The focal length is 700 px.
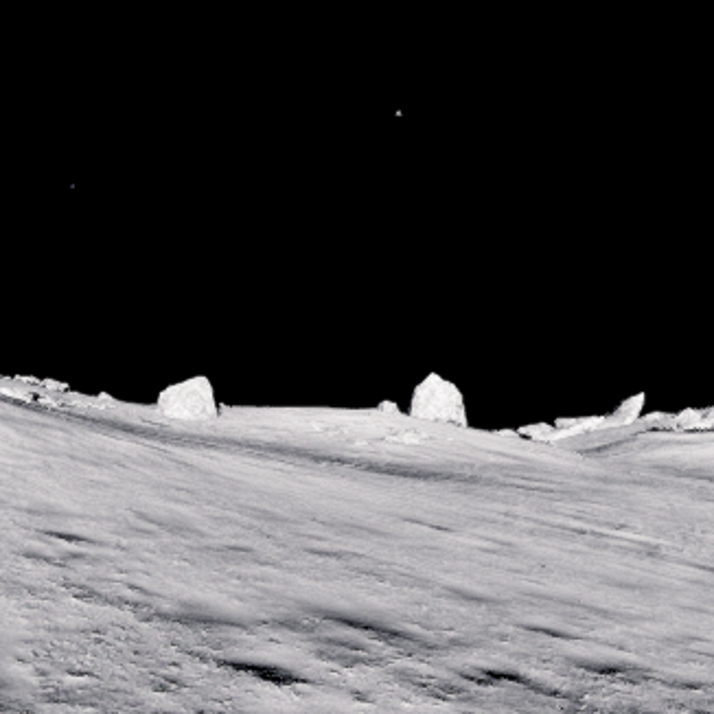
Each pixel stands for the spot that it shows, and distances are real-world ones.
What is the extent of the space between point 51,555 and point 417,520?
9045mm

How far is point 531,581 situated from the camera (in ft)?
35.8

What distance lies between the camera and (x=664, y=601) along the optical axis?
11269mm

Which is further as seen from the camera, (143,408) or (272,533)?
(143,408)

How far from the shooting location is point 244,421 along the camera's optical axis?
37.6 metres

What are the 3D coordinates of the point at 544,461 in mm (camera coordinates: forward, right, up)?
(37179, 9398, -5657)

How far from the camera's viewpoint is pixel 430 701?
539cm

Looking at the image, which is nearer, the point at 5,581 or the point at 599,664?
the point at 5,581

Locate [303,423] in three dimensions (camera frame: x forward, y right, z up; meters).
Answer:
(37.81, -3.09, -3.89)

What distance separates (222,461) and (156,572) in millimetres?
11251

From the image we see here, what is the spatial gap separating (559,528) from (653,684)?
10731 mm

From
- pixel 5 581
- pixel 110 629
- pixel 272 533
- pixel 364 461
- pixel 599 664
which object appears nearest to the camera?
pixel 110 629

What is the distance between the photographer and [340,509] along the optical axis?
14629 mm

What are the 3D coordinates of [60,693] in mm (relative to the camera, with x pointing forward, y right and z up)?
(4237, -1945, -2222)

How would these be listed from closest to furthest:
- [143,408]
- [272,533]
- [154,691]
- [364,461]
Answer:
[154,691], [272,533], [364,461], [143,408]

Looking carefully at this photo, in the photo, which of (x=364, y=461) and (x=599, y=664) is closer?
(x=599, y=664)

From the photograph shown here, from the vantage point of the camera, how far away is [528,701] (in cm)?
583

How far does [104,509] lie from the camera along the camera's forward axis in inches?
397

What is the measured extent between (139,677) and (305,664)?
1.48 meters

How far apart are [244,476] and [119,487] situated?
5.04m

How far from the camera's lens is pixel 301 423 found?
37.9 m

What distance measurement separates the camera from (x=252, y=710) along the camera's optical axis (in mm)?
4582

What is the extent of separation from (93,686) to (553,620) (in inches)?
239
